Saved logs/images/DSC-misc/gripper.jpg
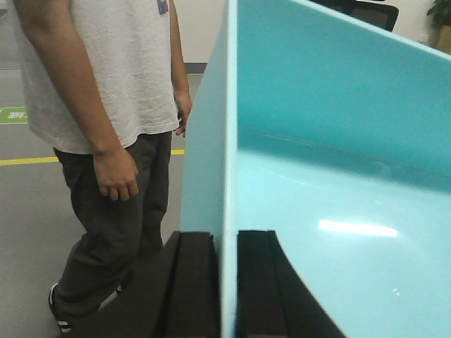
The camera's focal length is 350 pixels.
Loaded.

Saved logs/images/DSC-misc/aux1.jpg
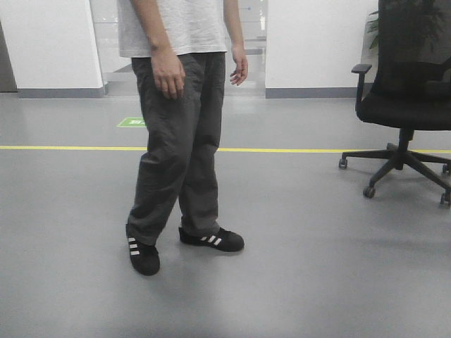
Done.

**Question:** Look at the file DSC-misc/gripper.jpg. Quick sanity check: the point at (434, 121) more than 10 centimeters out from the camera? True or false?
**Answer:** True.

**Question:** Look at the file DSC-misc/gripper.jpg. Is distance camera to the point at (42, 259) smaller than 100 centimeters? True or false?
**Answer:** False.

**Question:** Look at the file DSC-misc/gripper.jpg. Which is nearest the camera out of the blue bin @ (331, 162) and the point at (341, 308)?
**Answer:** point at (341, 308)

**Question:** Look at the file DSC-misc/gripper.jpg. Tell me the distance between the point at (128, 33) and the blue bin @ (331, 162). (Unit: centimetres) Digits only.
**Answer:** 62.0

